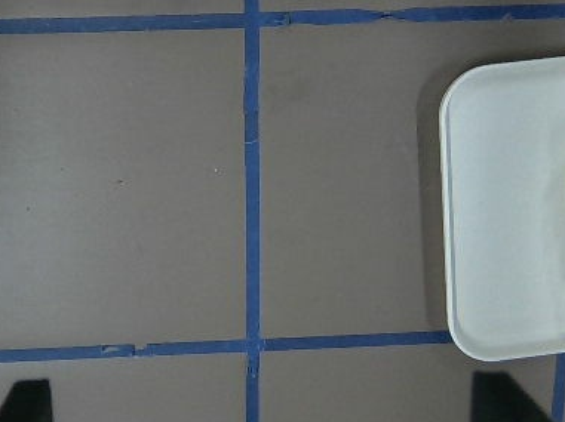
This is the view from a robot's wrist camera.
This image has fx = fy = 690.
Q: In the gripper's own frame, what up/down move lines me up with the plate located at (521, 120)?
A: 3.7 cm up
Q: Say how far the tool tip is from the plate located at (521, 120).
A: Roughly 39.3 cm
